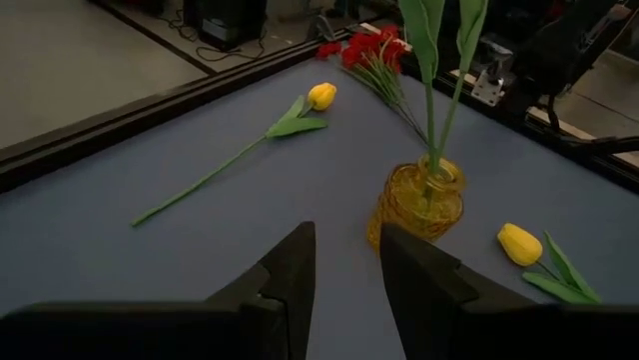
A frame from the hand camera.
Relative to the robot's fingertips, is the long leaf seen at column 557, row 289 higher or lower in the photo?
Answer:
The long leaf seen at column 557, row 289 is lower in the photo.
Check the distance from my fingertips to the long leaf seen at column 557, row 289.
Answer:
Looks like 0.349 m.
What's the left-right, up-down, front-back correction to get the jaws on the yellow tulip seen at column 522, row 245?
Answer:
Approximately 0.211 m right, 0.130 m down and 0.215 m forward.
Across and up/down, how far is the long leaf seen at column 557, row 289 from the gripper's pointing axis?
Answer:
Aligning the claw with the long leaf seen at column 557, row 289 in the gripper's own frame takes 0.242 m right and 0.168 m down.
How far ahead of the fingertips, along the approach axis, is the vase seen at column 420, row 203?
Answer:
Approx. 0.159 m.
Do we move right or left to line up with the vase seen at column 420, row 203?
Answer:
It's right for the vase seen at column 420, row 203.
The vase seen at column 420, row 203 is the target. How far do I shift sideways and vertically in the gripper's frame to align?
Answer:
To center the vase seen at column 420, row 203 on the tool axis, the gripper moves 0.074 m right and 0.055 m down.
